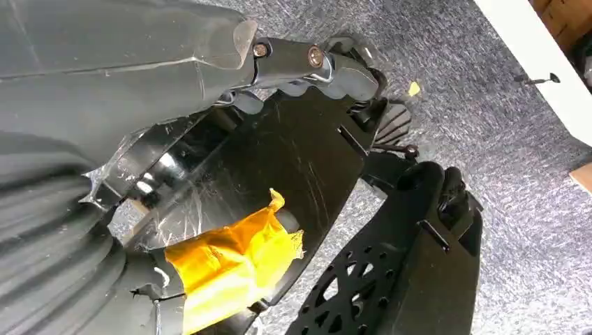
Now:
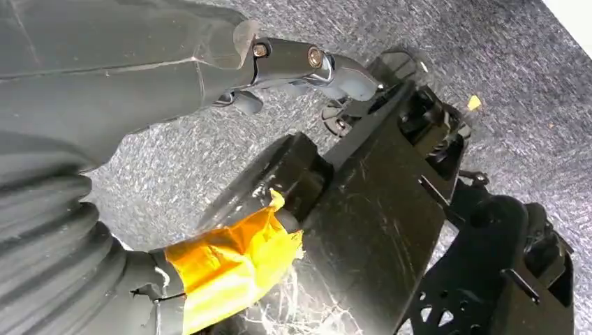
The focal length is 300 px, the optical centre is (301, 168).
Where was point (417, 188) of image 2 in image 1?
[335, 136]
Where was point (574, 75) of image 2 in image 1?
[498, 66]
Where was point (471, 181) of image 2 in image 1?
[404, 154]
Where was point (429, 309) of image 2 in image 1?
[354, 264]
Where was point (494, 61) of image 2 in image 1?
[431, 50]
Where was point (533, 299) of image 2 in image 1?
[443, 248]
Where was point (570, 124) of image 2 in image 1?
[495, 111]
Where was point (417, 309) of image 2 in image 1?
[343, 266]
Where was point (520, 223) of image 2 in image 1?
[436, 182]
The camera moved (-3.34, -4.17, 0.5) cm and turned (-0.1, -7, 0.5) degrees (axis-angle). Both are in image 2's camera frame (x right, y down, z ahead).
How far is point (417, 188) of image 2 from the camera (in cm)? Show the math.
In image 1: (335, 136)
Lens distortion: small
Corrected for the turn = (335, 136) rotated by (0.1, 7, -0.5) degrees = (373, 134)
Disparity in y = 134 − 188 = -54 px
Pixels from centre = 134 − 168 = -34 px
Depth = (focal length × move down − pixels from centre × move ahead) / disparity = (300 × (-4.17) − (-34) × 0.5) / (-54) = (-1251 − (-17)) / (-54) = -1234 / (-54) = 22.9 cm
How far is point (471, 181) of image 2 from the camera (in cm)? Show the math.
In image 1: (404, 154)
Lens distortion: small
Corrected for the turn = (404, 154) rotated by (0.1, 7, -0.5) degrees = (447, 152)
Disparity in y = 152 − 181 = -29 px
Pixels from centre = 152 − 168 = -16 px
Depth = (focal length × move down − pixels from centre × move ahead) / disparity = (300 × (-4.17) − (-16) × 0.5) / (-29) = (-1251 − (-8)) / (-29) = -1243 / (-29) = 42.9 cm
